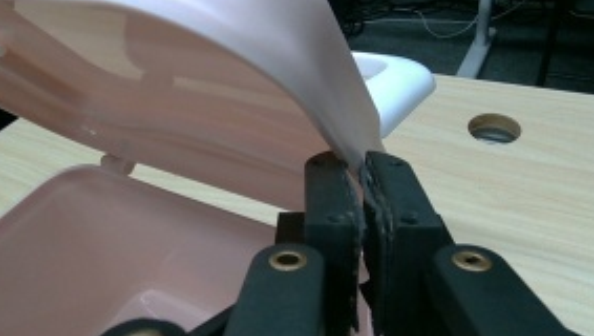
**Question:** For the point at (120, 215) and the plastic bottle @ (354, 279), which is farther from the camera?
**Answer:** This photo doesn't show any plastic bottle.

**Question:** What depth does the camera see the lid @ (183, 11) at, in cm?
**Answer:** 7.5 cm

